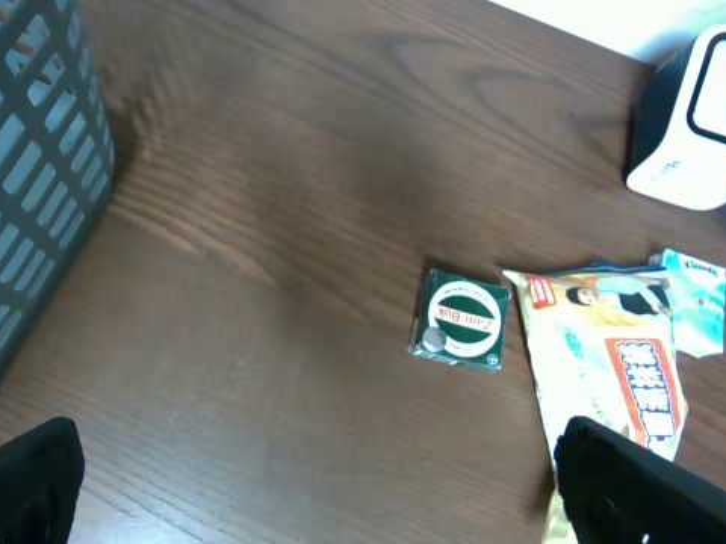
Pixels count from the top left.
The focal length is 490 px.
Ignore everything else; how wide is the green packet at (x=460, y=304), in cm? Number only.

6.4

